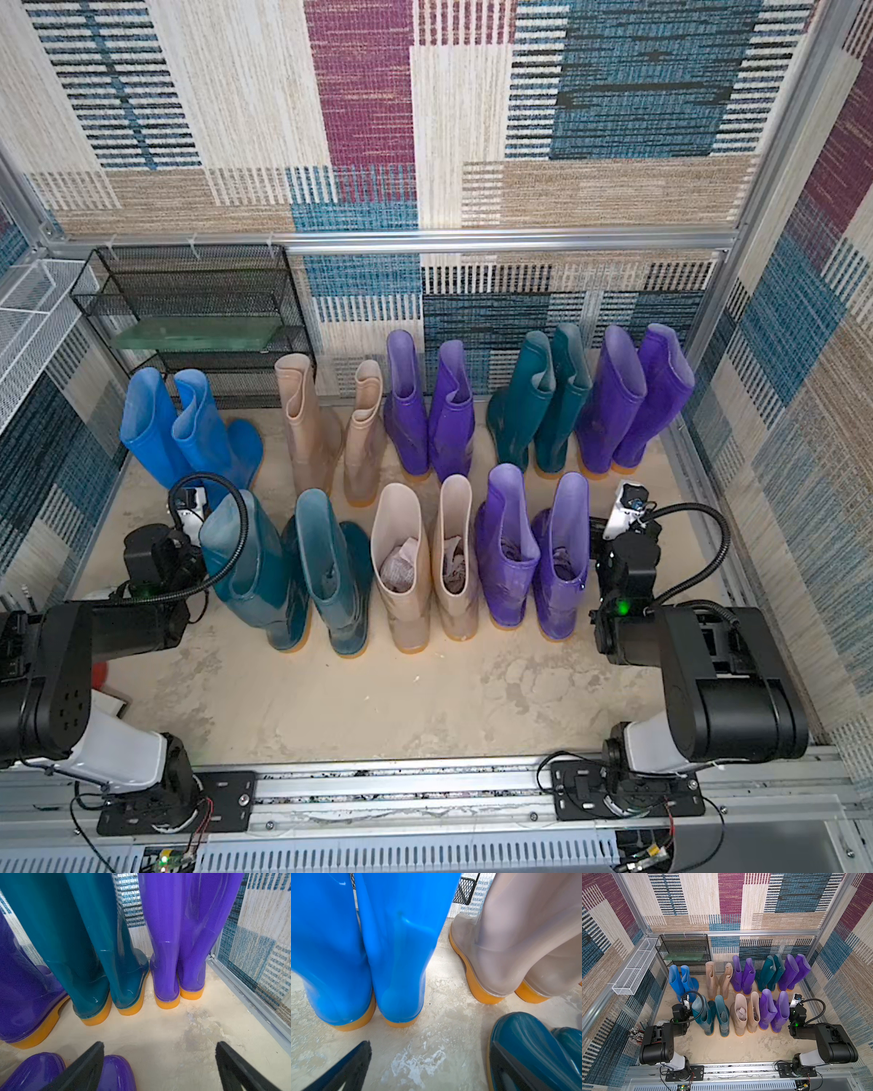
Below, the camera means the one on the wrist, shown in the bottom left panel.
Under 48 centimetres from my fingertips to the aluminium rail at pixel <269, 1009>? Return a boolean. True
